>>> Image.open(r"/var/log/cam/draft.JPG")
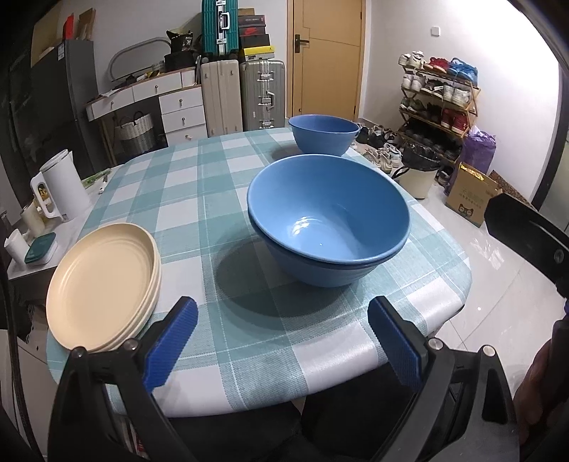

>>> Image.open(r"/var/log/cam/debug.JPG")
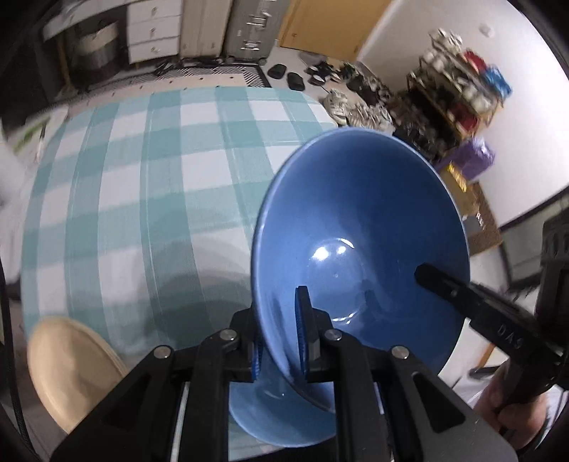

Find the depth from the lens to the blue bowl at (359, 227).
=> 17.0 centimeters from the camera.
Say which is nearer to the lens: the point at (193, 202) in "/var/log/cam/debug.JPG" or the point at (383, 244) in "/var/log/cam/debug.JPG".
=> The point at (383, 244) in "/var/log/cam/debug.JPG", by the look of it.
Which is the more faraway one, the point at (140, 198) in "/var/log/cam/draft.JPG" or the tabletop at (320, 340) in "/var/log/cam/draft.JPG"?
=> The point at (140, 198) in "/var/log/cam/draft.JPG" is deeper.
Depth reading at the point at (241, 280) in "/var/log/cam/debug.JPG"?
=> Roughly 28.7 centimeters from the viewpoint.
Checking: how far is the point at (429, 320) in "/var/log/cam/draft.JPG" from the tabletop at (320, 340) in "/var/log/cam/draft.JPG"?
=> About 13.7 centimeters apart.
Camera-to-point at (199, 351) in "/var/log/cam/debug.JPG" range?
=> The depth is 6.6 centimeters.
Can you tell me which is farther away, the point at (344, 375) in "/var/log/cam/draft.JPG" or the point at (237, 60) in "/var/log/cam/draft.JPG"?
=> The point at (237, 60) in "/var/log/cam/draft.JPG", by depth.
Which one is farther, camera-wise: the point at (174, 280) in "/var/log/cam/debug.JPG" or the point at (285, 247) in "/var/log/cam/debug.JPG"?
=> The point at (174, 280) in "/var/log/cam/debug.JPG" is further away.
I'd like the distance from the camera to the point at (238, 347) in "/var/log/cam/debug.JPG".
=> 7.4 centimeters or so.
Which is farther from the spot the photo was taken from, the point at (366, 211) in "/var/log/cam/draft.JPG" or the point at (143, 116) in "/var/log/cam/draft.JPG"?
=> The point at (143, 116) in "/var/log/cam/draft.JPG" is further.
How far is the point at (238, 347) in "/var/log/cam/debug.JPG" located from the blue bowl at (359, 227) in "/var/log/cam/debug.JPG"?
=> They're about 13.4 centimeters apart.
